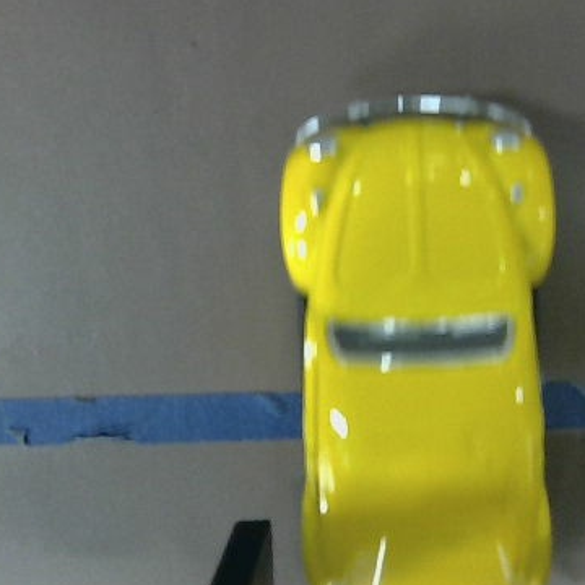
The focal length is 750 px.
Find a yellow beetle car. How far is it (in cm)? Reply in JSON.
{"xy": [418, 197], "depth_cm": 13.0}
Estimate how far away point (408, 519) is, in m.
0.13
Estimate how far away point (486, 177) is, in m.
0.13
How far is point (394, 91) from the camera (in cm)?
15.2
